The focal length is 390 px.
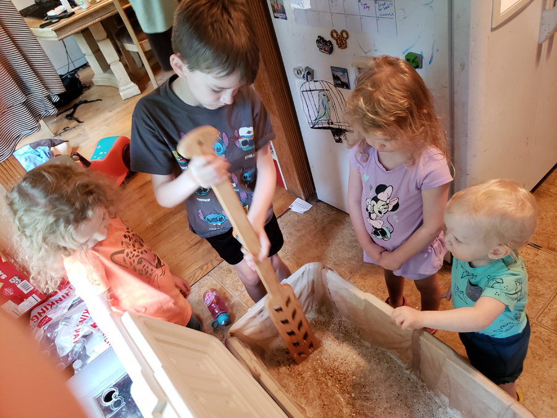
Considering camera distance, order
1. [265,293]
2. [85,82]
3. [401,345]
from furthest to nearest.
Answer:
1. [85,82]
2. [265,293]
3. [401,345]

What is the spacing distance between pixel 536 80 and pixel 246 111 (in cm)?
84

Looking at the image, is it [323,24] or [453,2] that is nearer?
[453,2]

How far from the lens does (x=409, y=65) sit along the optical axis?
0.77 m

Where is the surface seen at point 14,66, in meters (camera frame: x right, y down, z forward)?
(-0.81, -0.43, 1.18)

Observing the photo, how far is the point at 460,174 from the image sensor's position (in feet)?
3.48

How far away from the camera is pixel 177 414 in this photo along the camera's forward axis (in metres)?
0.56

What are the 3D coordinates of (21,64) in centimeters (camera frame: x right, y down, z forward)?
(-78, -44, 118)

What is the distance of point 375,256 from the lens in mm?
1017

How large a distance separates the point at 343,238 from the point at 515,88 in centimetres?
78

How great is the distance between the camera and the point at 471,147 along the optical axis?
0.99m

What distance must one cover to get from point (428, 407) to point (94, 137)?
2772 millimetres

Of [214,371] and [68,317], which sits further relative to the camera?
[68,317]

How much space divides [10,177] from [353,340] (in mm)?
1165

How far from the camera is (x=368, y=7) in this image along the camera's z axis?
3.08 feet

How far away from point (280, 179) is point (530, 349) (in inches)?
47.5

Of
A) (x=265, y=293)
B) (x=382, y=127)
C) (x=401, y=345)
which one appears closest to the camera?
(x=382, y=127)

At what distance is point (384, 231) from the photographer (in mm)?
970

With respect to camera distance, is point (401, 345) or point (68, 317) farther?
point (68, 317)

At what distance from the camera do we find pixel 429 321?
71 centimetres

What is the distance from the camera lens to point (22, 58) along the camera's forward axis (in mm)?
1173

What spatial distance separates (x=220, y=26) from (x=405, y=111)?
0.38 meters

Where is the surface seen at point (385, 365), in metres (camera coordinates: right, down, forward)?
(0.29, 0.42, 1.04)
